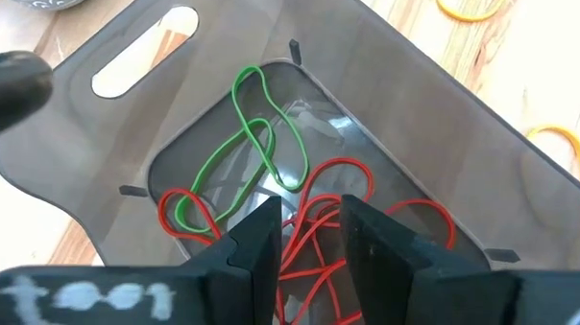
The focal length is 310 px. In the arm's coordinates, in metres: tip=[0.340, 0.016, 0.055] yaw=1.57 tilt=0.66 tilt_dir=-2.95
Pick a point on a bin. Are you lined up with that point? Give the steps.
Bin: pixel (102, 124)
Going straight down, the gripper lands at: (320, 223)
Offset right in the picture ≈ -0.145 m
Offset up in the picture ≈ 0.068 m
Picture right, in the arm's axes = (cos(yaw), sin(yaw)) = (cos(1.57), sin(1.57)) = (0.001, 1.000)
Picture up, in the arm's axes = (-sin(yaw), cos(yaw)) = (-1.000, 0.001)
Move = offset right * picture right + offset up * picture up = -0.145 * (0.001, 1.000) + 0.068 * (-1.000, 0.001) = (-0.068, -0.145) m
Target = tip + move = (0.340, 0.016) + (-0.068, -0.145) = (0.272, -0.129) m
Length of the move = sqrt((-0.068)^2 + (-0.145)^2) = 0.160 m
Lined up (within 0.02 m)? 0.160 >= 0.02, so no
